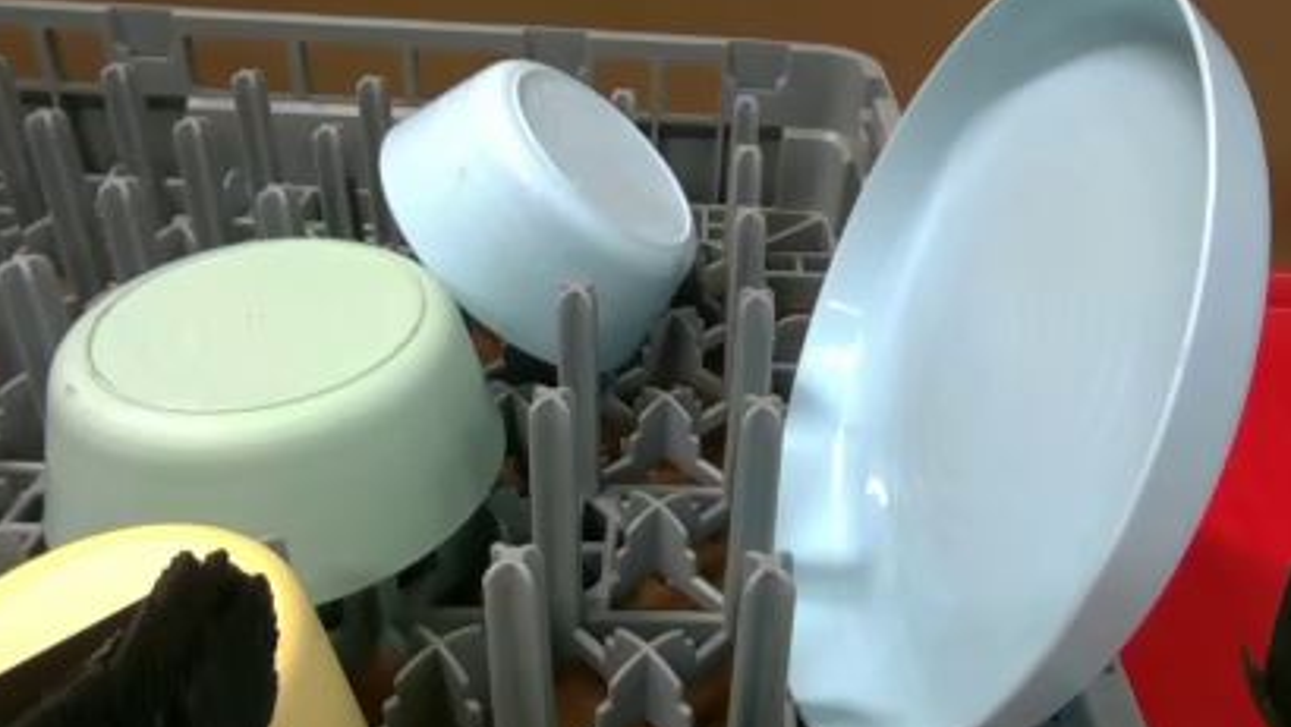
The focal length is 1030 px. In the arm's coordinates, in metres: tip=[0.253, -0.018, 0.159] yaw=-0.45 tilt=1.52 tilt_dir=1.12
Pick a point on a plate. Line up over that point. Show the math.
Plate: pixel (1028, 360)
Going straight down, the gripper lands: below the picture
Error right in the picture ≈ 0.065 m
Error up in the picture ≈ 0.136 m
Picture right, in the arm's axes = (cos(yaw), sin(yaw)) = (cos(-0.45), sin(-0.45)) = (0.900, -0.435)
Picture up, in the arm's axes = (-sin(yaw), cos(yaw)) = (0.435, 0.900)
Move = error right × picture right + error up × picture up = 0.065 × (0.900, -0.435) + 0.136 × (0.435, 0.900) = (0.118, 0.094) m
Target = tip + move = (0.253, -0.018) + (0.118, 0.094) = (0.371, 0.076) m
Distance to move = √(0.118² + 0.094²) = 0.151 m
Lined up to begin with (within 0.02 m)? 0.151 ≥ 0.02, so no
